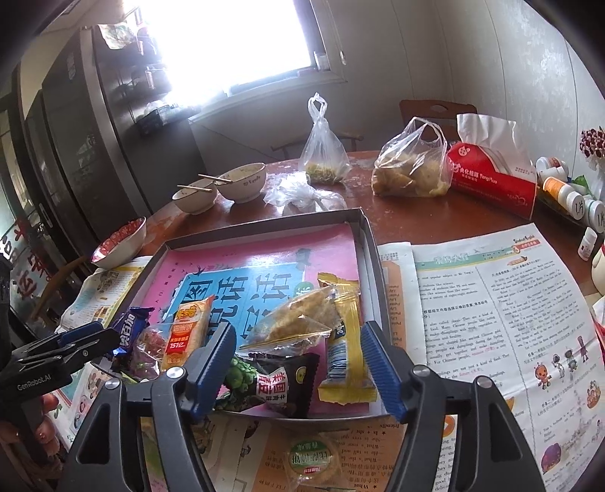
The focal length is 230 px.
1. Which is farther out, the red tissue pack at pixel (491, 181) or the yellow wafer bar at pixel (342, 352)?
The red tissue pack.
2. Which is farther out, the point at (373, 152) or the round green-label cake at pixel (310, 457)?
The point at (373, 152).
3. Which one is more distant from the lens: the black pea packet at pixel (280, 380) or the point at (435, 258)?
The point at (435, 258).
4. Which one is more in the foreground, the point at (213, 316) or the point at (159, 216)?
The point at (213, 316).
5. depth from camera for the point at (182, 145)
Approximately 1030 mm.
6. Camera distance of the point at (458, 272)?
Approximately 209 mm.
